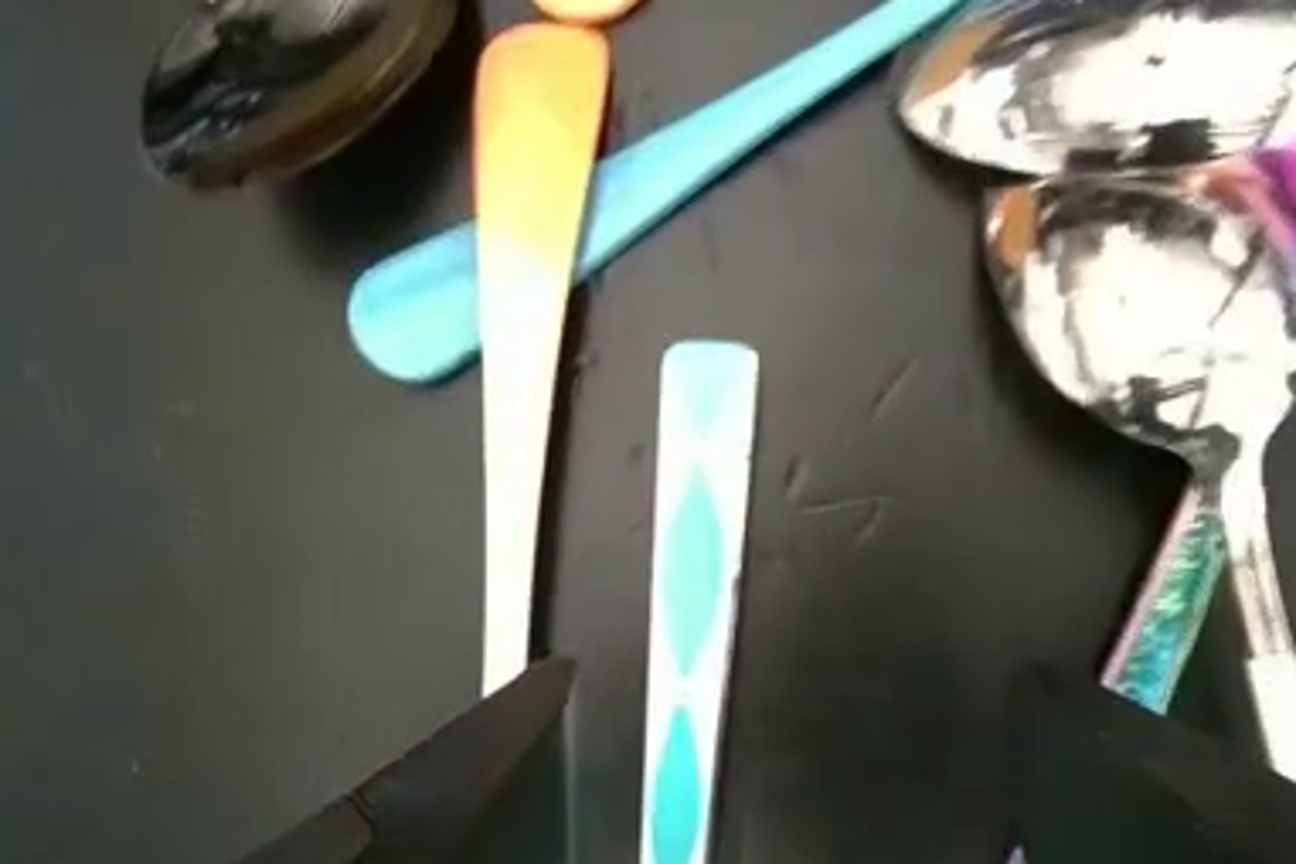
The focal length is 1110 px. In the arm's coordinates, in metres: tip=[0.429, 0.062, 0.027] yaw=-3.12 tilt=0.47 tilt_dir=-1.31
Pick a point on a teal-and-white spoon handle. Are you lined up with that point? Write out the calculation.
Teal-and-white spoon handle: at (695, 637)
Going straight down, the gripper lands at: (798, 687)
Error right in the image ≈ -0.013 m
Error up in the image ≈ 0.006 m
Image right, in the arm's axes = (cos(yaw), sin(yaw)) = (cos(-3.12), sin(-3.12)) = (-1.000, -0.022)
Image up, in the arm's axes = (-sin(yaw), cos(yaw)) = (0.022, -1.000)
Move = error right × image right + error up × image up = -0.013 × (-1.000, -0.022) + 0.006 × (0.022, -1.000) = (0.013, -0.006) m
Target = tip + move = (0.429, 0.062) + (0.013, -0.006) = (0.442, 0.056) m
Distance to move = √(0.013² + (-0.006)²) = 0.014 m
Lined up (within 0.02 m)? 0.014 < 0.02, so yes
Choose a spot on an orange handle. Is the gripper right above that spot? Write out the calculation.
Orange handle: at (535, 195)
Going straight down, the gripper lands at: (798, 687)
Error right in the image ≈ -0.033 m
Error up in the image ≈ 0.064 m
Image right, in the arm's axes = (cos(yaw), sin(yaw)) = (cos(-3.12), sin(-3.12)) = (-1.000, -0.022)
Image up, in the arm's axes = (-sin(yaw), cos(yaw)) = (0.022, -1.000)
Move = error right × image right + error up × image up = -0.033 × (-1.000, -0.022) + 0.064 × (0.022, -1.000) = (0.034, -0.063) m
Target = tip + move = (0.429, 0.062) + (0.034, -0.063) = (0.463, -0.001) m
Distance to move = √(0.034² + (-0.063)²) = 0.072 m
Lined up (within 0.02 m)? 0.072 ≥ 0.02, so no
